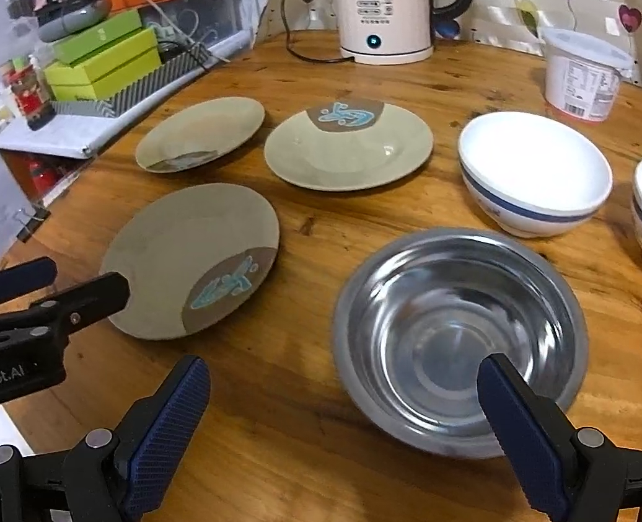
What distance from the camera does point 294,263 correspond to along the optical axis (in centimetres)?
26.6

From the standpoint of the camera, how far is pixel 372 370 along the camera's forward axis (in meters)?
0.182

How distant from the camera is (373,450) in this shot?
0.176 metres

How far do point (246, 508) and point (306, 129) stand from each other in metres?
0.322

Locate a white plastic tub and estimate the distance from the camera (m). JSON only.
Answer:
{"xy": [586, 72], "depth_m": 0.299}

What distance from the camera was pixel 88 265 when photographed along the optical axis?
0.298 metres

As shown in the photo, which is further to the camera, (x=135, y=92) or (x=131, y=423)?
(x=135, y=92)

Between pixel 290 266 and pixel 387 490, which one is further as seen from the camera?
pixel 290 266

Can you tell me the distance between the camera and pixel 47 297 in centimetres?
12.9

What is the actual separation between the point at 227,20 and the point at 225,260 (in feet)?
2.279

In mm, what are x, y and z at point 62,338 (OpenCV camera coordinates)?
(-99, 30, 119)

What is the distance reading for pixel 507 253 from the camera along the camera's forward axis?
0.647 feet

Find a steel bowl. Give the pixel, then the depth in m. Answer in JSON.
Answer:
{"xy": [458, 336], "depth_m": 0.203}

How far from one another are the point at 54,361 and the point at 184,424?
58 mm

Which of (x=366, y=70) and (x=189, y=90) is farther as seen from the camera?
(x=189, y=90)

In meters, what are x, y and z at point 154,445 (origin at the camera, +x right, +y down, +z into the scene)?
(-0.038, 0.042, 0.074)

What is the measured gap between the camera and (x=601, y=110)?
329 mm

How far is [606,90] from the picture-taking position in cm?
30.4

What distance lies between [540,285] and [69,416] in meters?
0.309
